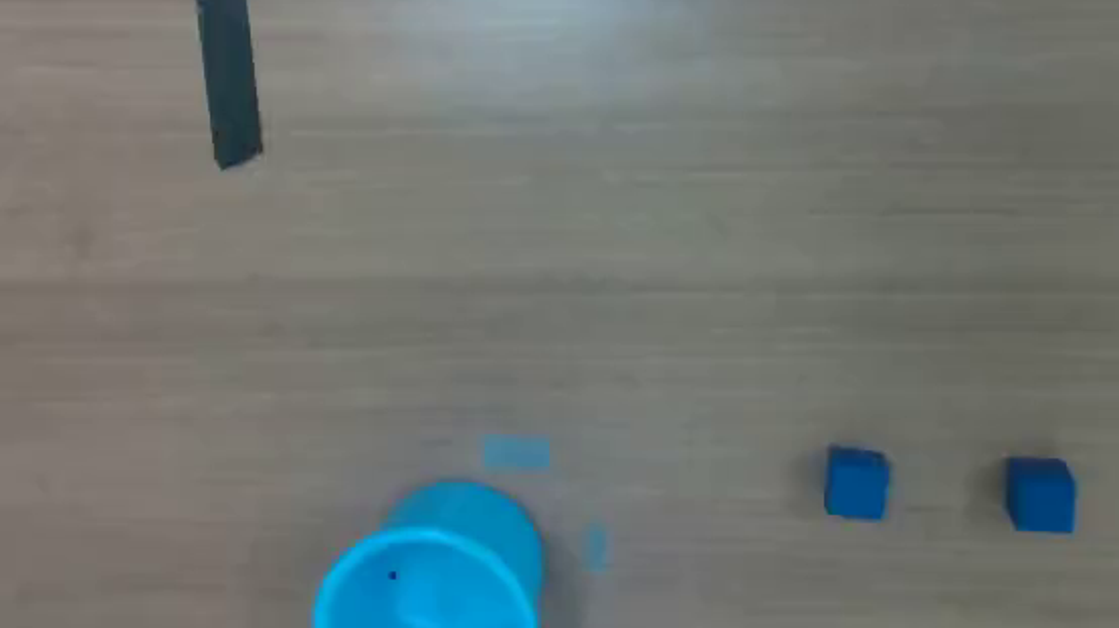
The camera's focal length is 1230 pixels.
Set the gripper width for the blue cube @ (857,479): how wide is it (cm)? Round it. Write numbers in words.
Three centimetres

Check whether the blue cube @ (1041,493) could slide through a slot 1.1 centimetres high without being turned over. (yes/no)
No

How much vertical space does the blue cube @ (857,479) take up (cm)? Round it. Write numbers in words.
Three centimetres

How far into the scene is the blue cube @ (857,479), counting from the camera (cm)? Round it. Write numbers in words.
Fifty-six centimetres

